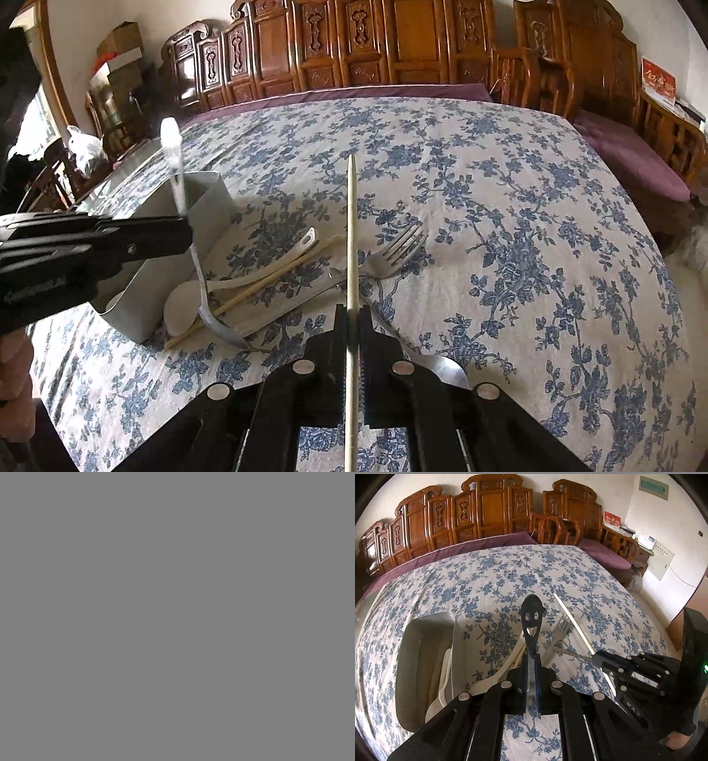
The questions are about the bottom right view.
Say which is more distant from the camera: the point at (559, 569) or the metal spoon at (532, 624). Answer: the point at (559, 569)
The grey holder at (421, 650) — depth? Answer: about 212 millimetres
How far back from the lens is the point at (450, 689)? Answer: about 182 millimetres
